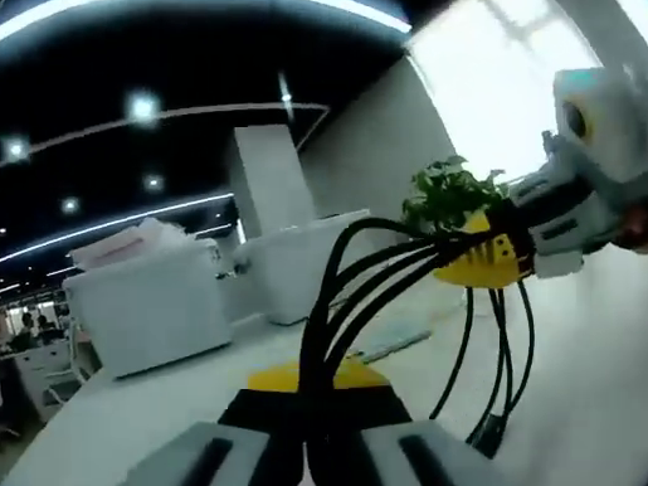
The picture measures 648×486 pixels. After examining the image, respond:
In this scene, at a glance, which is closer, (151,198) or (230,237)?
(151,198)

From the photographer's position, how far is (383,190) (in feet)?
10.657

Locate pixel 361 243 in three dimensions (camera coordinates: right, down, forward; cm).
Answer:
(11.6, 0.2, 81.1)

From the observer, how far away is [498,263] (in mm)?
128

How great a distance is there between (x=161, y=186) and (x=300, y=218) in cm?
274.4

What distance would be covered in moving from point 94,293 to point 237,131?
2.925m

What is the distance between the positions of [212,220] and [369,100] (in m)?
3.958

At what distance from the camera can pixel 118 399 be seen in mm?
335

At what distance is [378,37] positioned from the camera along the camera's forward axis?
2.254 m

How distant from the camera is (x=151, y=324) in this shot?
0.517 meters

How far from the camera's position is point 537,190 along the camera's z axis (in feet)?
0.436

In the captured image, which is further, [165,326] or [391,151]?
[391,151]

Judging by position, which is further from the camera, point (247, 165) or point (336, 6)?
point (247, 165)

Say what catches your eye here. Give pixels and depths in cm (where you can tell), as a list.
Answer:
- white bin [296, 259]: 68.4 cm
- white desktop [610, 379]
- black data cable [381, 280]
- green plant [449, 193]: 79.1 cm

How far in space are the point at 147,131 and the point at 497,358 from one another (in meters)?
3.658

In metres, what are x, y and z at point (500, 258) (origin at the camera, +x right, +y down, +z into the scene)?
(0.102, 0.010, 0.129)

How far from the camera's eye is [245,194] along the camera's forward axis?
3.035m

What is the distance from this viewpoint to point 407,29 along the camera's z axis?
6.185 feet
